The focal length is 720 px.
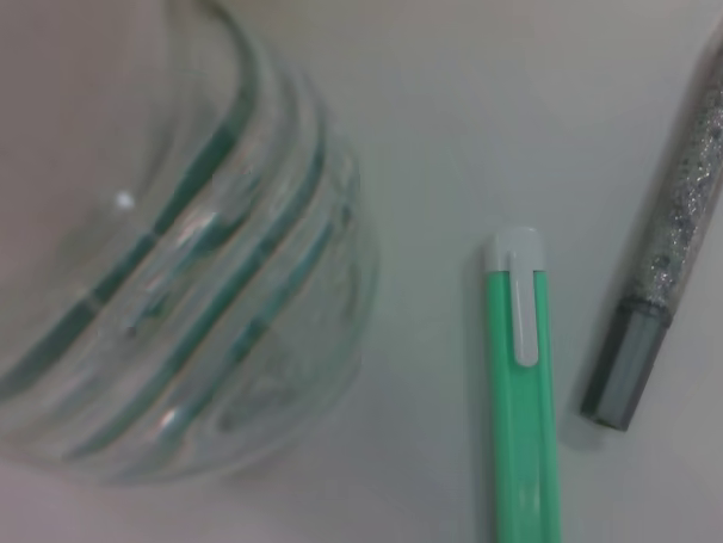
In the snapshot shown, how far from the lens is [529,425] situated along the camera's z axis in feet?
0.626

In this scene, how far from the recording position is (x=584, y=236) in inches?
8.10

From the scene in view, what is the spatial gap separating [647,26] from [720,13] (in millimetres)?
22

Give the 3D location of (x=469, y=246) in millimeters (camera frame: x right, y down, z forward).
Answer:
(30, -7, 205)

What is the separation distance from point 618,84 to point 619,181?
0.029m

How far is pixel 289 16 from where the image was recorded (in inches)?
8.51

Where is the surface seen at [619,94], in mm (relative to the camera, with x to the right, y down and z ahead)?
(75, -51, 213)

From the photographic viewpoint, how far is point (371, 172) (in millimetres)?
208

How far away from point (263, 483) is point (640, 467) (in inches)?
3.95

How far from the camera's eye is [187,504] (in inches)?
7.60

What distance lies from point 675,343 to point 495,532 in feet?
0.234

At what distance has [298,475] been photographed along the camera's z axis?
194mm

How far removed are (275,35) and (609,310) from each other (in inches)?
4.89

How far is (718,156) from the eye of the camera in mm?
200

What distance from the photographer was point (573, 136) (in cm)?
21.1

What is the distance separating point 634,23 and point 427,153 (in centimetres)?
7.3

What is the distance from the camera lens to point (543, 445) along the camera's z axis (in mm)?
190

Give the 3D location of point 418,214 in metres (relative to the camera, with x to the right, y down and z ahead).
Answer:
(0.016, -0.016, 0.206)
